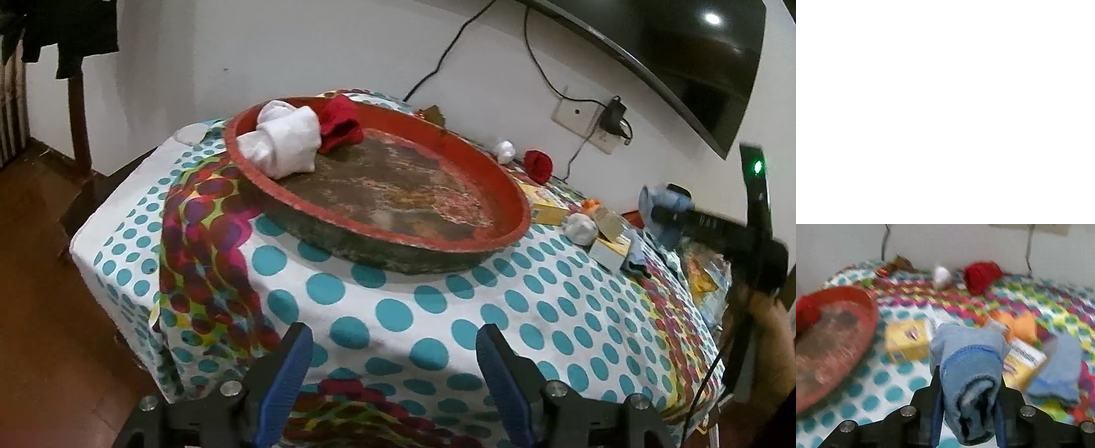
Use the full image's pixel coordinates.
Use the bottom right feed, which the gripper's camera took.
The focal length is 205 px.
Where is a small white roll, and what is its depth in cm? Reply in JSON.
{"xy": [942, 276], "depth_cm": 40.3}
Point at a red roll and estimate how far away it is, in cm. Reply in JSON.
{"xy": [981, 276], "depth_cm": 37.7}
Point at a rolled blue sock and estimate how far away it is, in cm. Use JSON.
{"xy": [968, 370], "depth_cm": 8.8}
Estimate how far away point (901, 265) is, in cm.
50.6
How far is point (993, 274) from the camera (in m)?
0.41
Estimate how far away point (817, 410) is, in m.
0.20
